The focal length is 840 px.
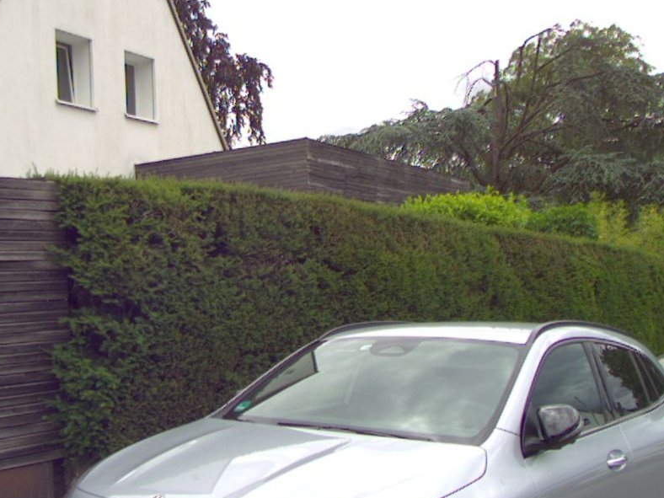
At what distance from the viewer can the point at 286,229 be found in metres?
7.62

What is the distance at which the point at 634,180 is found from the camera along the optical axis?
26.7m

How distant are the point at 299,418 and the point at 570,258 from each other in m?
9.26

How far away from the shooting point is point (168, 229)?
6.60 meters

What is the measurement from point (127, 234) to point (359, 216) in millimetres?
2951

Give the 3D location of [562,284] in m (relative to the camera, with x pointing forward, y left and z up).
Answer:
(12.03, -2.96, -0.48)

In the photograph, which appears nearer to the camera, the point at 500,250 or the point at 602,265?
the point at 500,250

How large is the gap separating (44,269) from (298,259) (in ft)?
8.11

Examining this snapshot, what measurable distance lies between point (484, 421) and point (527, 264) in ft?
26.2

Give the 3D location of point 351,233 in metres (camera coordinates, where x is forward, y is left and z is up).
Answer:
(8.36, -0.17, 0.13)

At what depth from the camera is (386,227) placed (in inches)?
349

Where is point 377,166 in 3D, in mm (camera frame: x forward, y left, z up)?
(17866, -846, 1583)

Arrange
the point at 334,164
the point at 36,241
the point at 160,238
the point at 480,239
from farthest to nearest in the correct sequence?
the point at 334,164 > the point at 480,239 > the point at 160,238 > the point at 36,241

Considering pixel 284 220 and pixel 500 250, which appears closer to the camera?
pixel 284 220

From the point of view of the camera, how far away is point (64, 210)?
614cm

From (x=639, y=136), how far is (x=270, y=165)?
15708 millimetres

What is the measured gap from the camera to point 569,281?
40.2ft

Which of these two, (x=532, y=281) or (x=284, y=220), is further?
(x=532, y=281)

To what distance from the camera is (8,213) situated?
5.81 metres

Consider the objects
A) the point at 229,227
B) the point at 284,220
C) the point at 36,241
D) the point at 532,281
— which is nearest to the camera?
the point at 36,241

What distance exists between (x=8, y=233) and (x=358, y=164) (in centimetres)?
1173

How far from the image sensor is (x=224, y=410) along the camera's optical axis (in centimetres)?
426

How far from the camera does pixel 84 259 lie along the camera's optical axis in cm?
609
